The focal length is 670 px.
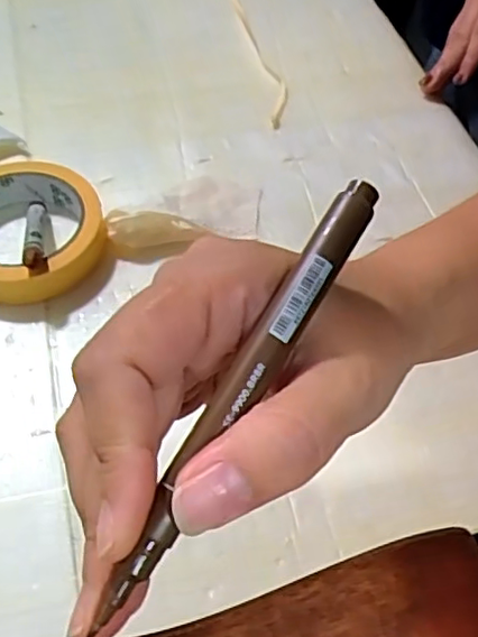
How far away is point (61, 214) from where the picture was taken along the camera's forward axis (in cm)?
45.7

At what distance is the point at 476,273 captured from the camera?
8.89 inches

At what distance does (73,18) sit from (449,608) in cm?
57.0

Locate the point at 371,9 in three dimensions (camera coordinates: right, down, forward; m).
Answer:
(0.119, -0.276, 0.602)

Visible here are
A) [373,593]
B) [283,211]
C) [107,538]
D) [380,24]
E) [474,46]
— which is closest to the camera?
[107,538]

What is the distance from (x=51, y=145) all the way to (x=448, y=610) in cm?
42.5

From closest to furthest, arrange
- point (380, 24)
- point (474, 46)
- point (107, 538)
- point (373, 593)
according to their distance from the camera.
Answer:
point (107, 538), point (373, 593), point (474, 46), point (380, 24)

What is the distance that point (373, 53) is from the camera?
0.560 meters

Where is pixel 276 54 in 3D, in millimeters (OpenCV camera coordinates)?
(31, -217, 553)

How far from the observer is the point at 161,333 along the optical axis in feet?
0.501

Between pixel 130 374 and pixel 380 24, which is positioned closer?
pixel 130 374

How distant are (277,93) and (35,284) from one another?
25.6cm

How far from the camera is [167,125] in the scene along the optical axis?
20.33 inches

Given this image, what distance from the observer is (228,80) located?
536mm

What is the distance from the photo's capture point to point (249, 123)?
0.515 m

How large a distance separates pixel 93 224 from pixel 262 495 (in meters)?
0.308

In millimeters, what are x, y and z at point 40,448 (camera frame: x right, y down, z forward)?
(-104, 68, 351)

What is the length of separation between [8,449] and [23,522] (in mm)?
42

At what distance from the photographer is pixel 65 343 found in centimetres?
39.7

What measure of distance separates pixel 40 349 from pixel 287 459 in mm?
277

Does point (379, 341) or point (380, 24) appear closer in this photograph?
point (379, 341)

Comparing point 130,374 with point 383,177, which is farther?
point 383,177

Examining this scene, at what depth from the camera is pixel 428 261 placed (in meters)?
0.219
